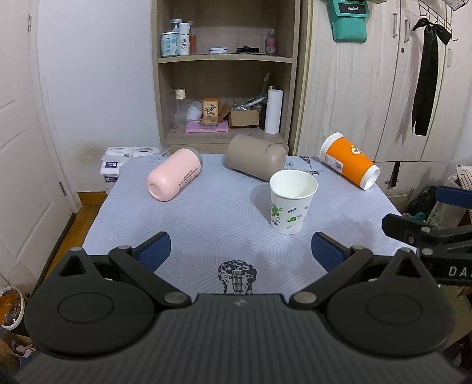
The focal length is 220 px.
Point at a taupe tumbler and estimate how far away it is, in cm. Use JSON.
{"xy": [255, 161], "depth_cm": 41.2}
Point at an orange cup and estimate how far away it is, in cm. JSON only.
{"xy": [348, 164], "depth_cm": 43.5}
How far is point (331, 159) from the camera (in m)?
0.47
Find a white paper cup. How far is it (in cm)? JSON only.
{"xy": [292, 201], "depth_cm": 28.0}
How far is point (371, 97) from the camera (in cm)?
66.7
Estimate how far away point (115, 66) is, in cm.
88.6
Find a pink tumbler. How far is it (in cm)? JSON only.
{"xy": [174, 179], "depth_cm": 36.1}
